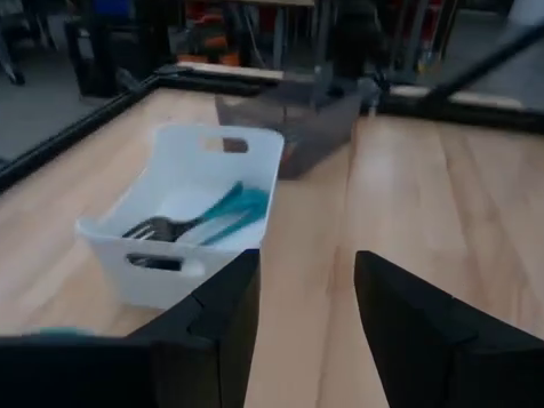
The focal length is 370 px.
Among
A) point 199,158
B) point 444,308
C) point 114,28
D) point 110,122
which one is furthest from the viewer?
point 114,28

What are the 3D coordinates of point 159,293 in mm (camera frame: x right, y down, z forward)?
(-85, 68, 282)

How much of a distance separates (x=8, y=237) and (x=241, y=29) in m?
2.86

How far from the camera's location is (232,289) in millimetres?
78

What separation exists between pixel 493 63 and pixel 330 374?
568mm

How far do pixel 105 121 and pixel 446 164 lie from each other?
1.752 feet

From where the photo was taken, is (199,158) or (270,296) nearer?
(270,296)

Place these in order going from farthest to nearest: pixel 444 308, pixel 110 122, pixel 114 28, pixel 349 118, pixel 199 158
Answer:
1. pixel 114 28
2. pixel 110 122
3. pixel 349 118
4. pixel 199 158
5. pixel 444 308

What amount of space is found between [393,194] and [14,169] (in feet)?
1.53

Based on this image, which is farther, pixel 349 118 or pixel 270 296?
pixel 349 118

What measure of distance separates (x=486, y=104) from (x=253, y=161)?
53.8 cm

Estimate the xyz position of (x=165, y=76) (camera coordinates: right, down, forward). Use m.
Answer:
(-0.214, -0.257, 0.747)

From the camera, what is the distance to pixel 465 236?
1.333ft

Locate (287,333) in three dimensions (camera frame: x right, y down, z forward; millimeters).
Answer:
(13, 104, 296)

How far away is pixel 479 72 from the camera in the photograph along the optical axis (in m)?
0.60

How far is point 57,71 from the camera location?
3.40m

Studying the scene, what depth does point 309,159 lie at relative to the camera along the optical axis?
489 millimetres

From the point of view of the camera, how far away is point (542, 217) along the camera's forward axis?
44.0cm

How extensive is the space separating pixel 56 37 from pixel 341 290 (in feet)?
13.71

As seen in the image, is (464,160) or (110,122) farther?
(110,122)

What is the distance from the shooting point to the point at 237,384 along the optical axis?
0.245ft

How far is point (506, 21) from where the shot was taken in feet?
13.74

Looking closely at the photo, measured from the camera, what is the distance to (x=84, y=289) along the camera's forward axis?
12.69 inches
